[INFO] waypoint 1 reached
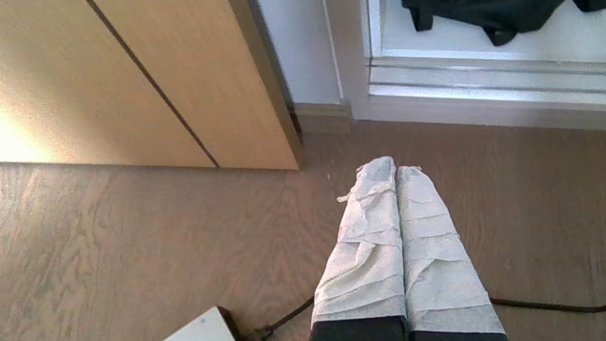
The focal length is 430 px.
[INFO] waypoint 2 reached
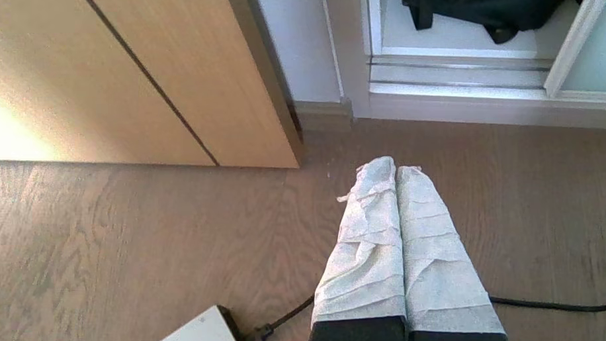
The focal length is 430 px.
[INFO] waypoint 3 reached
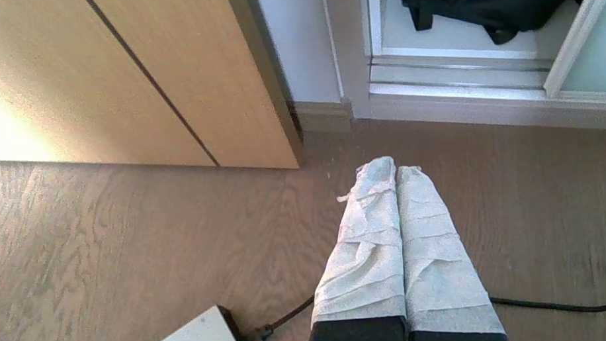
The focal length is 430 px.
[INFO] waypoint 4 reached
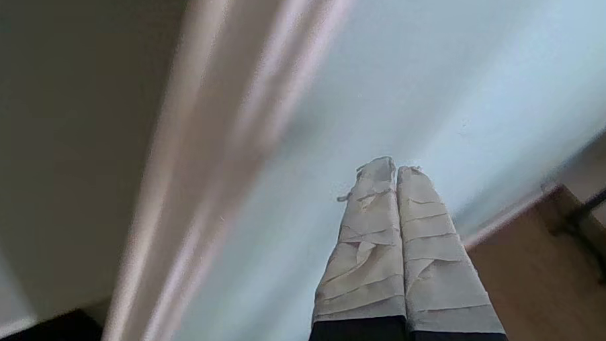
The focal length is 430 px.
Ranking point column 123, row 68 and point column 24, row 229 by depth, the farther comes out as point column 123, row 68.
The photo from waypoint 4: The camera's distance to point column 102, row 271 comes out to 16.0 inches.
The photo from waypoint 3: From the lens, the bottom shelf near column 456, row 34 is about 32.2 inches away.
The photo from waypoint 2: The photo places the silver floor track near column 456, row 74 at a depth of 31.3 inches.
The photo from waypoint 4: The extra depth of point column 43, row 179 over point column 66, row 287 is 2.7 inches.
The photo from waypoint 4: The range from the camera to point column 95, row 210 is 17.7 inches.
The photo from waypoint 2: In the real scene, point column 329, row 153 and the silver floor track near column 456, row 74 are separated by 11.2 inches, point to point.
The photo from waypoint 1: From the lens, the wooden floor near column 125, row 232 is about 32.9 inches away.
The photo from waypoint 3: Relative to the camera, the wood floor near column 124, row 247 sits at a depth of 32.3 inches.
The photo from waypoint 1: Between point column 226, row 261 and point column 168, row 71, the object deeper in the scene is point column 226, row 261.
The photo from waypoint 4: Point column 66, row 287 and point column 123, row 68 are 13.5 inches apart.
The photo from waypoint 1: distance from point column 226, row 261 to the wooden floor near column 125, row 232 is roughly 8.2 inches
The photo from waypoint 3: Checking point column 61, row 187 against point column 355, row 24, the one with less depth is point column 355, row 24.
